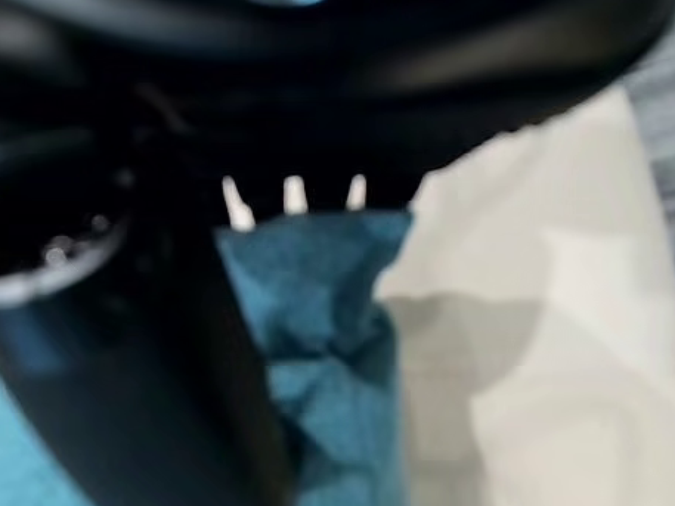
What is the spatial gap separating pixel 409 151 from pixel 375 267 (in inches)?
1.66

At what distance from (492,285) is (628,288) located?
56mm

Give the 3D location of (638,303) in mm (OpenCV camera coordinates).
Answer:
(132, 22, 203)

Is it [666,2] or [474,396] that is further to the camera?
[474,396]

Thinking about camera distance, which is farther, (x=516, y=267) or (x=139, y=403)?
(x=516, y=267)

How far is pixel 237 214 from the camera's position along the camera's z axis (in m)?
0.125

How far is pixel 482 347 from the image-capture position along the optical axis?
0.223 meters

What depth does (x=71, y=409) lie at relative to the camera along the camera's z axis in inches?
2.29

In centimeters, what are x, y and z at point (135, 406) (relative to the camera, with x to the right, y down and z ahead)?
(-2.8, 2.2, 6.1)

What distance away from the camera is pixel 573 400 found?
19.9 centimetres

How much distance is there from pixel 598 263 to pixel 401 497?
0.156m

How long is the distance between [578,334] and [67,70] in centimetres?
21.6

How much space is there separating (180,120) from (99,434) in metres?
0.046

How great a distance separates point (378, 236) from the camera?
0.340 ft

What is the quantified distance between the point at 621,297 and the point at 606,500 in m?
0.085

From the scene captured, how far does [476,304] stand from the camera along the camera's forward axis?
22.9cm

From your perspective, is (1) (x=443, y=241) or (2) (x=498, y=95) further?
(1) (x=443, y=241)

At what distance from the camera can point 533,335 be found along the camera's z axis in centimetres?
21.2

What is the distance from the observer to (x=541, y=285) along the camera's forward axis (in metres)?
0.215

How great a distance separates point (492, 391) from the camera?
216mm

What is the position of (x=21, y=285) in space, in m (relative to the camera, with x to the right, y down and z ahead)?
(-0.036, 0.004, 0.049)
